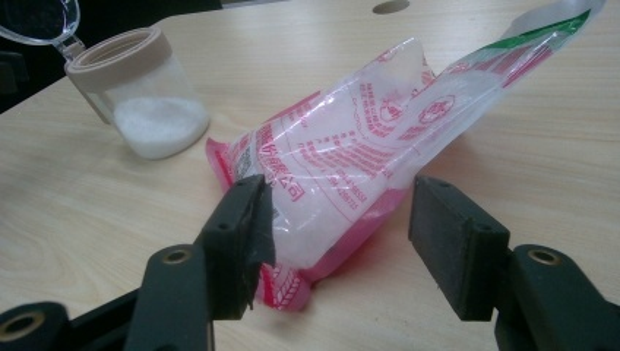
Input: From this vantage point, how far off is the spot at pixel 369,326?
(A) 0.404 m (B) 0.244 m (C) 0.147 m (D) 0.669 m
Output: (C) 0.147 m
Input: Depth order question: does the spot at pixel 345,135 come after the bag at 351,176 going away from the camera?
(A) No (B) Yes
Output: (B) Yes
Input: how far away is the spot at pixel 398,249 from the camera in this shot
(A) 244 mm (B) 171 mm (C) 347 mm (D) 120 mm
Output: (B) 171 mm
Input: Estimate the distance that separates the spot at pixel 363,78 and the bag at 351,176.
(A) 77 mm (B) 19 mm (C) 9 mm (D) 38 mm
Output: (A) 77 mm
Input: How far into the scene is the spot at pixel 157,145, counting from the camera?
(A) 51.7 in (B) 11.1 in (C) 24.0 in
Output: (B) 11.1 in
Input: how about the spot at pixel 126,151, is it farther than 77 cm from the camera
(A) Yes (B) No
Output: (B) No
